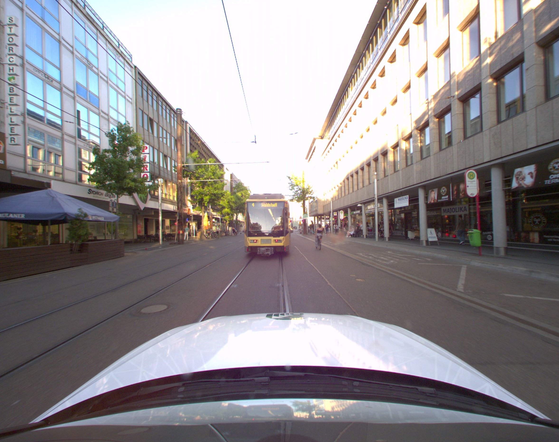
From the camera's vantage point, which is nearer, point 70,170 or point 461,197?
point 461,197

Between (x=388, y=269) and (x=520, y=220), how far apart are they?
13.2m

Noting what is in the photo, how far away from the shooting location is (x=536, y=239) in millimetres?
11046

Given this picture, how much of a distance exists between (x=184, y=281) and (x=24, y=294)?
3.67 metres

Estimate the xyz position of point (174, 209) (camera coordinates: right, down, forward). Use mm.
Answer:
(-11161, -1188, 24772)

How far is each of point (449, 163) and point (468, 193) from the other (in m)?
3.05

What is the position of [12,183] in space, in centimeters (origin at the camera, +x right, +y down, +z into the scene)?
(-1144, -156, 1007)

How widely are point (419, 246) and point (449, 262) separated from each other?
542cm

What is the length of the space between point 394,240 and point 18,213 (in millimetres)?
23252

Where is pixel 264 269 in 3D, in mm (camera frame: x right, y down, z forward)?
(-528, 1743, 8299)

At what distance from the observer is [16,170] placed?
12.5m

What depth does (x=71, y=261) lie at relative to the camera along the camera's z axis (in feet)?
31.5

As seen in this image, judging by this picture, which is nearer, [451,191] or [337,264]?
[337,264]

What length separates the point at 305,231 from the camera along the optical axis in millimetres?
45740

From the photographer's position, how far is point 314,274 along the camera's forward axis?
743cm

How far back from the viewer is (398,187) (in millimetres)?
17083

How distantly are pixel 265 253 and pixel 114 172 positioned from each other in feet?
34.0

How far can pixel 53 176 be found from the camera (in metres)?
14.6

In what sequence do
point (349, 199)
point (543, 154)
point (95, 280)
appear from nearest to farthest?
point (95, 280) < point (543, 154) < point (349, 199)

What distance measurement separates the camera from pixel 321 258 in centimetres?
1128

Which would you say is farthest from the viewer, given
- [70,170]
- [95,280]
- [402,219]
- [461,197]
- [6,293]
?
[402,219]

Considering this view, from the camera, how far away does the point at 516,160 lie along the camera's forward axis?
9.39m

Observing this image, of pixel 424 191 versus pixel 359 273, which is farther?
pixel 424 191
